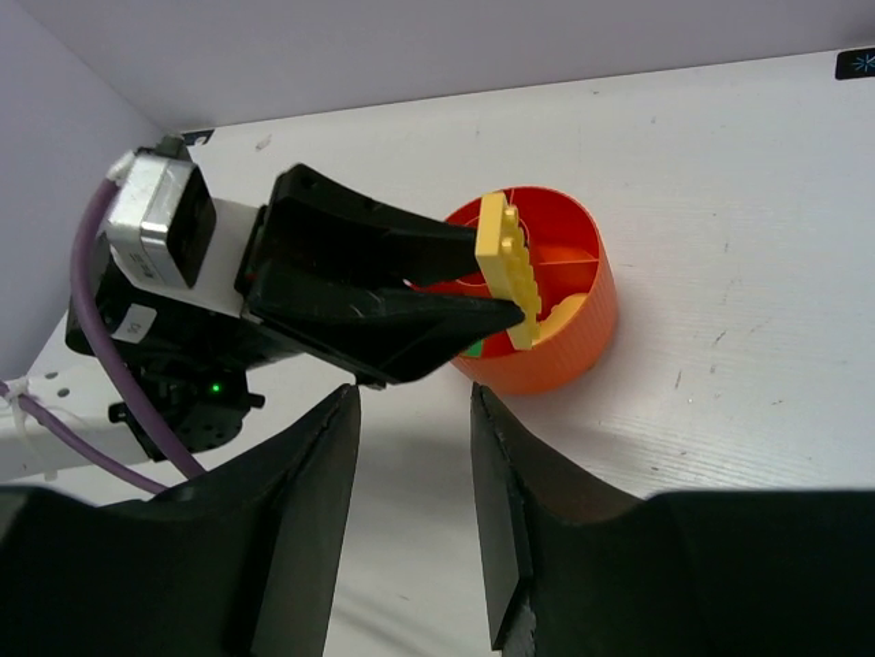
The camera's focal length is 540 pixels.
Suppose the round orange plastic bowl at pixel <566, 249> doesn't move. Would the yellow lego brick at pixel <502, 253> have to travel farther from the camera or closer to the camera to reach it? farther
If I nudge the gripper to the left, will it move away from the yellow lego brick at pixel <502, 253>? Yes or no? yes
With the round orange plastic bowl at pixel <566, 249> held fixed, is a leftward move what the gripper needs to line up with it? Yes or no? no
